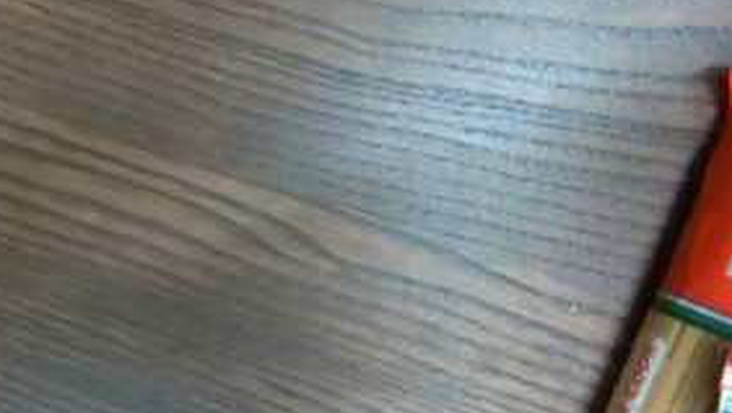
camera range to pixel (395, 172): 25.3 cm
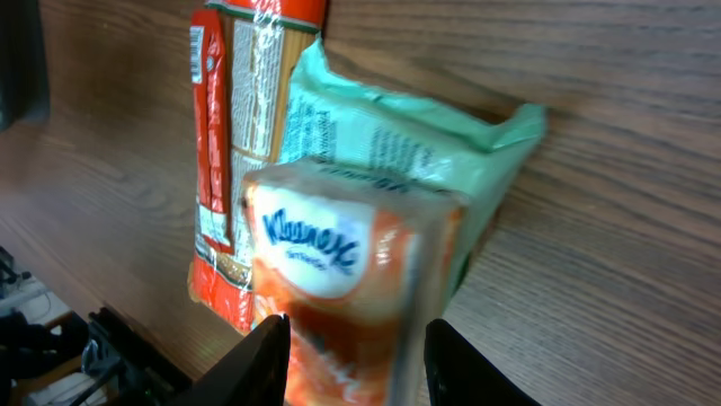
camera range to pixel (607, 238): 17.3 cm
